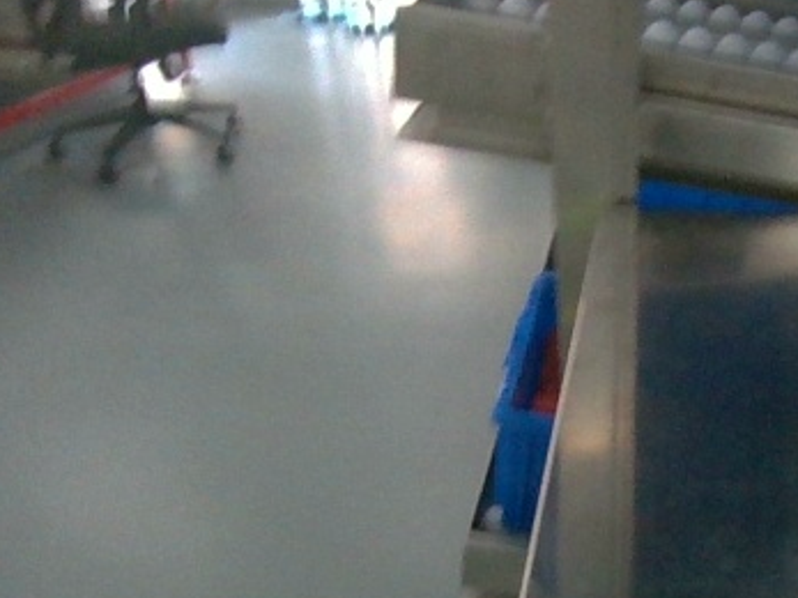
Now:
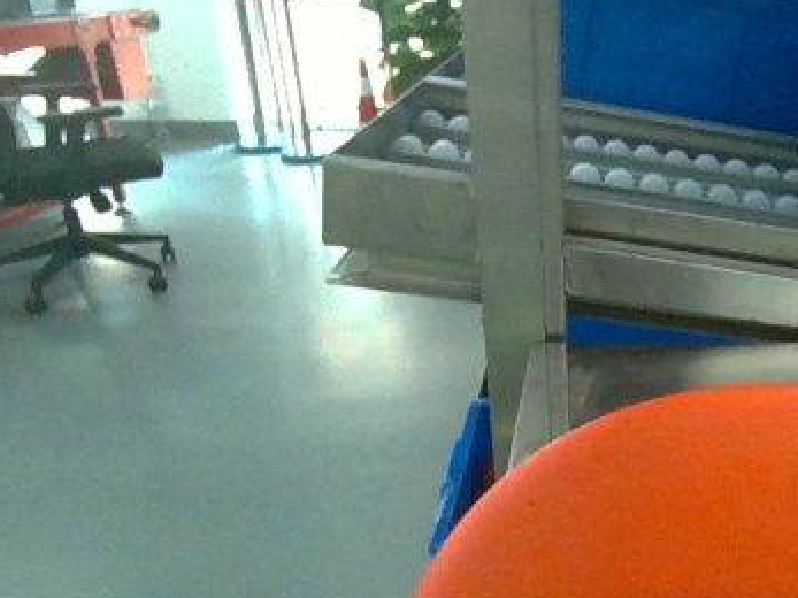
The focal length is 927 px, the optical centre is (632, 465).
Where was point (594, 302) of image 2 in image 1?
[667, 164]
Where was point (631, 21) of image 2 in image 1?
out of view
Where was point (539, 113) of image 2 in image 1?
out of view
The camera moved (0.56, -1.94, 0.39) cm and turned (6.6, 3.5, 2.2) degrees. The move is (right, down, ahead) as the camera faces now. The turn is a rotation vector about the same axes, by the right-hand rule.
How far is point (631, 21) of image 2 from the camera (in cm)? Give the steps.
Match in image 1: out of view, so can't triangulate
Estimated depth ≈ 113.6 cm
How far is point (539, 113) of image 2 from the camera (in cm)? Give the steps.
Match in image 1: out of view, so can't triangulate
Estimated depth ≈ 65.3 cm
